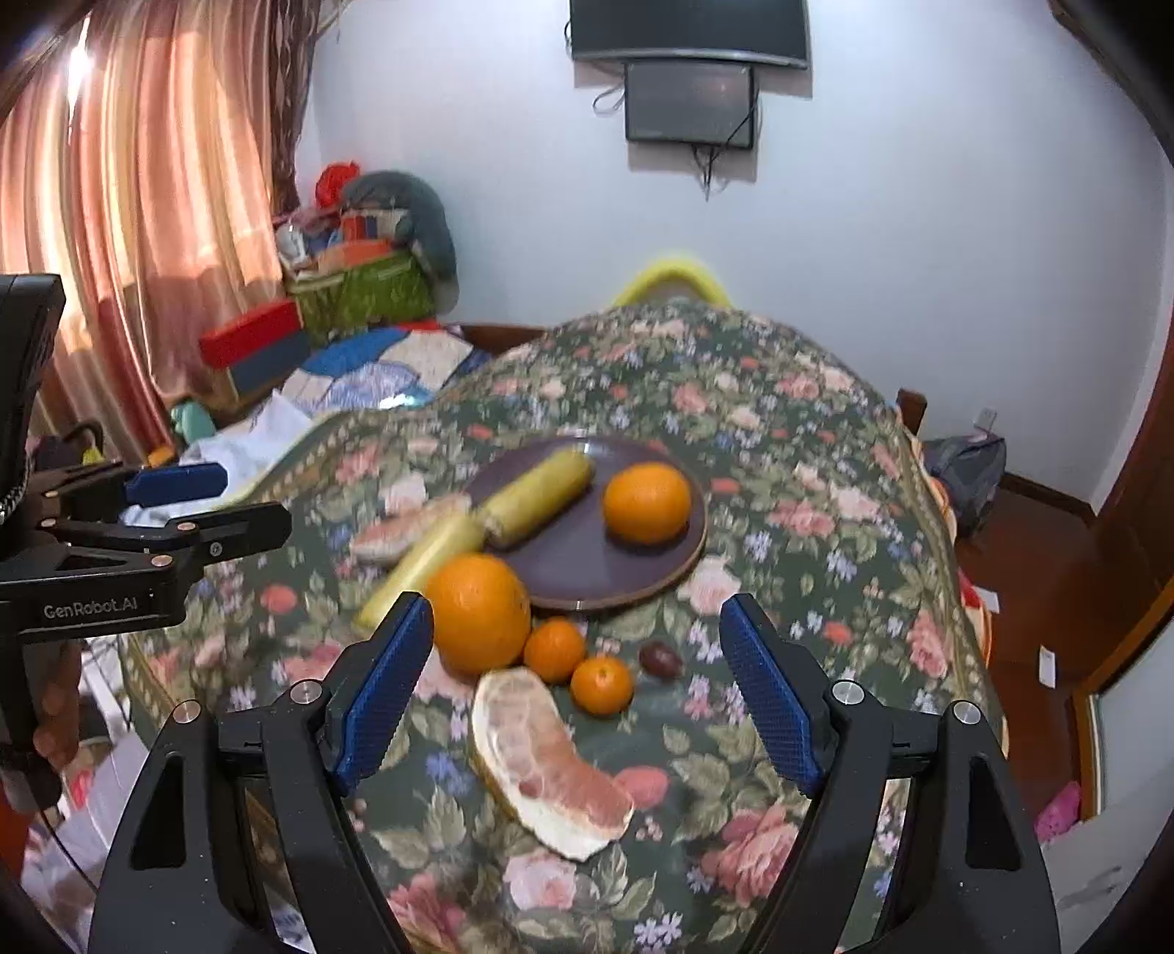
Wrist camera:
The orange located at (646,503) is roughly 0.07 m across.
Comparing how far the dark round fruit located at (662,658) and the orange located at (646,503) are from the camera, the nearer is the dark round fruit.
The vector from the dark purple plate located at (588,563) to the dark round fruit located at (662,658) has a length of 0.10 m.
